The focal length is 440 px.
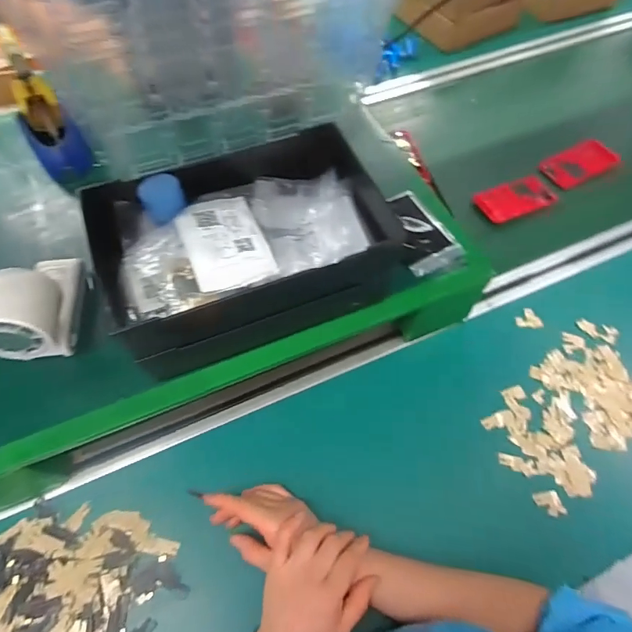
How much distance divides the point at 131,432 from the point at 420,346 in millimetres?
379

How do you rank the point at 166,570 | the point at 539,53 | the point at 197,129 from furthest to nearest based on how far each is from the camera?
the point at 539,53 > the point at 166,570 > the point at 197,129

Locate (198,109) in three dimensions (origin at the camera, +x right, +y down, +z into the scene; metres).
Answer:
(-0.098, -0.172, 0.366)

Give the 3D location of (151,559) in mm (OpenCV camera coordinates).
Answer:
(-167, 248, 448)

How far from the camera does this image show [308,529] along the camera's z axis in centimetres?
41.0

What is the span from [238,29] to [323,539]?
1.397ft

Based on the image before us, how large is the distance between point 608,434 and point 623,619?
0.223m

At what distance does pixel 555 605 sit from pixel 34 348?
0.491 m

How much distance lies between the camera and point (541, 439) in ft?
1.664

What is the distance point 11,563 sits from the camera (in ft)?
1.445

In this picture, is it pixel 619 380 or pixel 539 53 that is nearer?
pixel 619 380

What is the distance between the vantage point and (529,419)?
0.519m

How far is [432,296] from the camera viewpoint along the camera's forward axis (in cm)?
49.4

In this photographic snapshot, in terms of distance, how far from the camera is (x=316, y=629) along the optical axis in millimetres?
366

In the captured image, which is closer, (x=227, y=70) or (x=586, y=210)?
(x=227, y=70)

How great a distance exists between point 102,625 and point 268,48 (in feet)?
1.750

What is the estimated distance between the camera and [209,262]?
37.8 centimetres

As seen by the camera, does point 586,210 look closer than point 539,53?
Yes

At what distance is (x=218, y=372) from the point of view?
1.504 feet

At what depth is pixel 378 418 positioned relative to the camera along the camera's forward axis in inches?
23.82

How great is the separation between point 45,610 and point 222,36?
527 mm

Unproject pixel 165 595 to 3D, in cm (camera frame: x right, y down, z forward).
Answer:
(-14.9, 27.6, 43.5)

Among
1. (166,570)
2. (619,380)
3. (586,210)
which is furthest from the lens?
(586,210)
